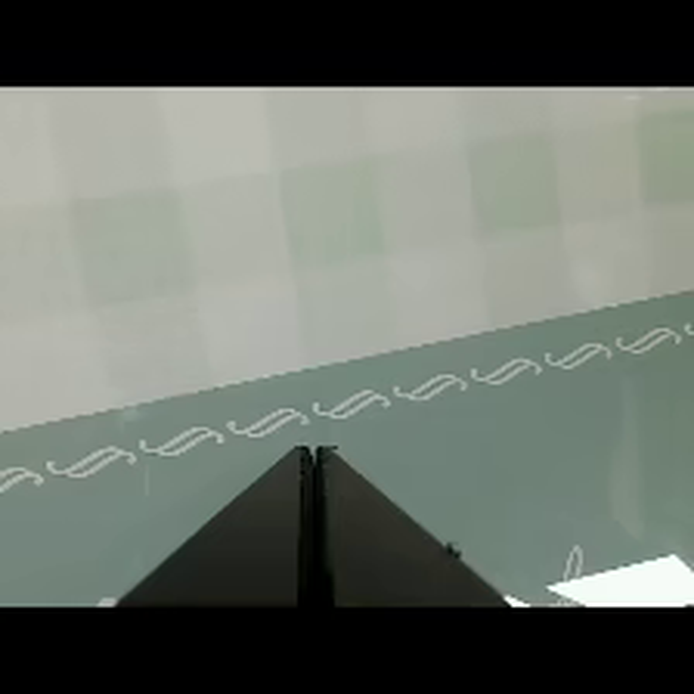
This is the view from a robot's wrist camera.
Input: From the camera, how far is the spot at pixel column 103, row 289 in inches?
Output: Close to 11.0 inches.
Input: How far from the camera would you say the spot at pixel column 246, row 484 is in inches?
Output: Roughly 11.9 inches.
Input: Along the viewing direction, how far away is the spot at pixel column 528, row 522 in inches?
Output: 13.2 inches.
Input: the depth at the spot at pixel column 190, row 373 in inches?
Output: The camera is 11.5 inches from the spot at pixel column 190, row 373.
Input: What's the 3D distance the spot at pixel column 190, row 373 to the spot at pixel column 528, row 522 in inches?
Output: Best guess: 6.5 inches.
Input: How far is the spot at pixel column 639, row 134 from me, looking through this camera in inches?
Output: Somewhere near 12.7 inches.
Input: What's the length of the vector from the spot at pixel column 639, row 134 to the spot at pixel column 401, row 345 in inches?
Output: I'd say 5.5 inches.
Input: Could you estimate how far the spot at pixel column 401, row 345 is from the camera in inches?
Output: 12.2 inches.
